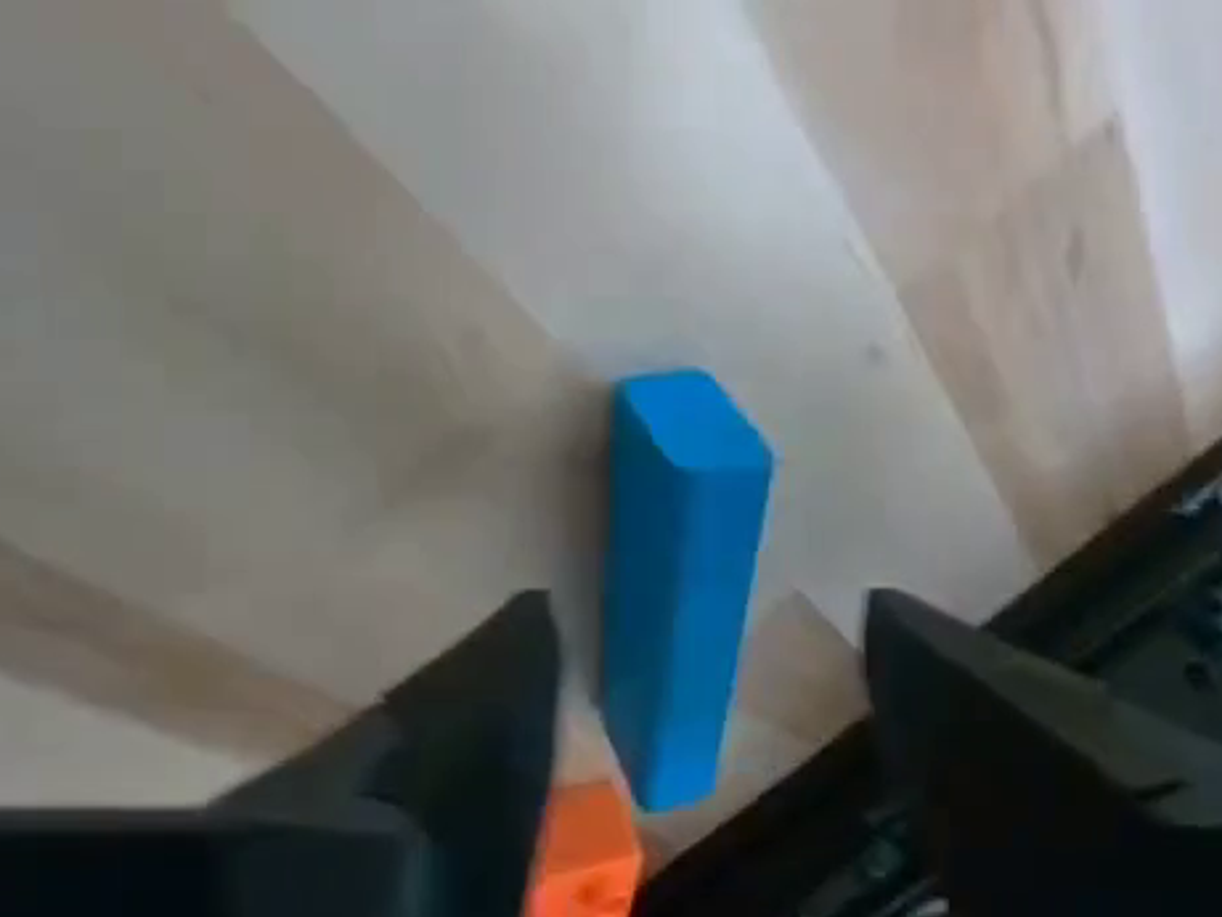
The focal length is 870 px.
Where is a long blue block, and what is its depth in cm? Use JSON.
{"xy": [685, 584], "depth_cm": 11.6}
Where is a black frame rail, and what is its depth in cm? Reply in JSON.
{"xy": [1167, 541], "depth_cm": 19.3}
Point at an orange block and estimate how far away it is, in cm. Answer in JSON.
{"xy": [576, 889], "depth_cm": 16.9}
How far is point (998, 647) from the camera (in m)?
0.088
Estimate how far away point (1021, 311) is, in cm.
15.4
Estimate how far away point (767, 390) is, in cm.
14.3
